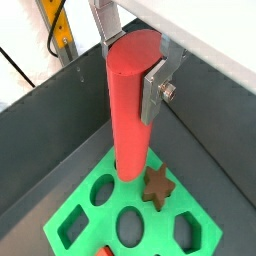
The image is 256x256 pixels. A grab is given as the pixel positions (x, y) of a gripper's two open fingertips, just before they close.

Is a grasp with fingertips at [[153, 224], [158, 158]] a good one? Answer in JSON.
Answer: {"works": true}

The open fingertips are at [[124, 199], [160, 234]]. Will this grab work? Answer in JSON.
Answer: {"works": false, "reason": "misses"}

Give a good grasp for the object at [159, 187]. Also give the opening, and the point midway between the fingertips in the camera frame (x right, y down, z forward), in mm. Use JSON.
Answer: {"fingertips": [[138, 174], [173, 205]], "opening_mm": 73, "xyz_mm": [54, 84, 283]}

